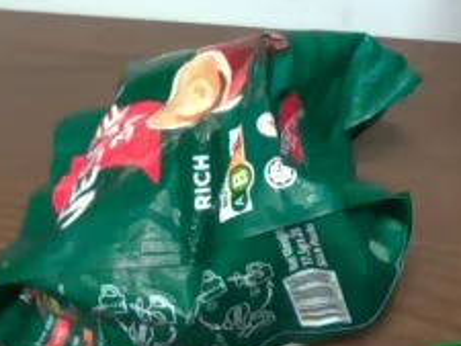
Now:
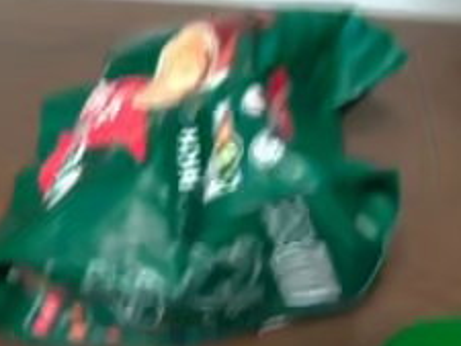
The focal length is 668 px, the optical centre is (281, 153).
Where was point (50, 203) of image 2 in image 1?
[64, 224]
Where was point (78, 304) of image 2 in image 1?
[91, 324]
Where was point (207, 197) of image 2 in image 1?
[221, 219]
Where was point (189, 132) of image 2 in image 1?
[203, 154]
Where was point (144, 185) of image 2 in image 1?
[158, 206]
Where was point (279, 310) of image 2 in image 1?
[291, 334]
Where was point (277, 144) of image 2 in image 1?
[290, 167]
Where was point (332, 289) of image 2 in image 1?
[345, 314]
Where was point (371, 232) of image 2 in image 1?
[384, 256]
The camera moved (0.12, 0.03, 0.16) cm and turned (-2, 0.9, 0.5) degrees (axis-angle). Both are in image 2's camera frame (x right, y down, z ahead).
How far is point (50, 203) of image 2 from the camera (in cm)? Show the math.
In image 1: (64, 224)
Lens distortion: small
Without the rotation = (64, 224) rotated by (2, -0.9, -0.5) degrees = (54, 203)
Disparity in x = 54 - 50 = 4 px, too small to triangulate
Depth: about 29.4 cm
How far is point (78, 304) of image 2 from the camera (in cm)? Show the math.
In image 1: (91, 324)
Lens distortion: small
Without the rotation = (91, 324) rotated by (2, -0.9, -0.5) degrees = (83, 302)
Disparity in x = 83 - 78 = 5 px, too small to triangulate
Depth: about 28.6 cm
